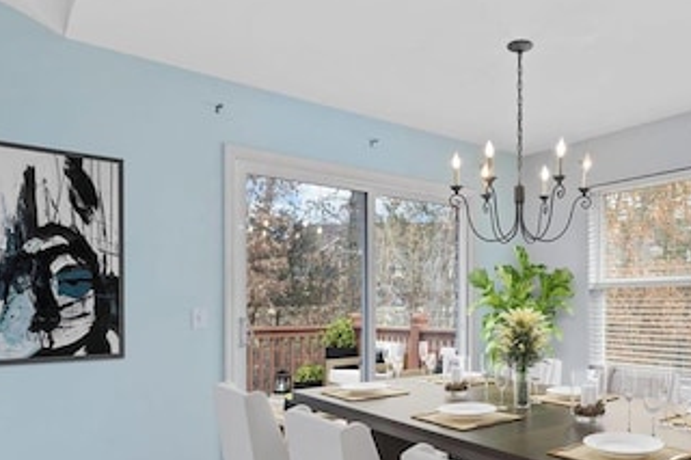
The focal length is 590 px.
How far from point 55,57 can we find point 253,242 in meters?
1.34

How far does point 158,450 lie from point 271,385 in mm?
750

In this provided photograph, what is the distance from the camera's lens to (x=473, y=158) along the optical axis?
4874 millimetres

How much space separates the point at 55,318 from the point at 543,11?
277 cm

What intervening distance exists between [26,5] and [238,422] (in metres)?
2.19

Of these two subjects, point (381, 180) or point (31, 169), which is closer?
point (31, 169)

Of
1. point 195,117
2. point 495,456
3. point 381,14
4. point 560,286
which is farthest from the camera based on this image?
point 560,286

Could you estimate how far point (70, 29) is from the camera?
3304 mm

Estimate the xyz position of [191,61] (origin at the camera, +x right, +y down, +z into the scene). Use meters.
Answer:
(-0.79, -0.89, 3.60)

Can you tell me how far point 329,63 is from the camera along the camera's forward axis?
11.4 feet

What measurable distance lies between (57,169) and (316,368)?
184 cm

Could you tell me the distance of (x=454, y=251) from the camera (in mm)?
4840

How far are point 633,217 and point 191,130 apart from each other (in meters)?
3.06

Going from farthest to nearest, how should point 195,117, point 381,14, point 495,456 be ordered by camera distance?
1. point 195,117
2. point 381,14
3. point 495,456

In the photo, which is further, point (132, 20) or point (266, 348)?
point (266, 348)

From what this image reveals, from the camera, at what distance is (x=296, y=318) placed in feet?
13.1

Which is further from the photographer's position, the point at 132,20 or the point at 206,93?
the point at 206,93

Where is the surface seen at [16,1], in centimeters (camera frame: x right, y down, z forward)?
(-144, -101, 321)

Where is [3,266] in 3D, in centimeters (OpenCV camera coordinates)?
(-156, 20, 314)

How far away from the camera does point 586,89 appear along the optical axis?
11.6 feet

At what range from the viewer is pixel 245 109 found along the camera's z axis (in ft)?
12.7

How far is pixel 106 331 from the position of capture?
3340mm

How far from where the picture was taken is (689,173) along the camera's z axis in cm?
372
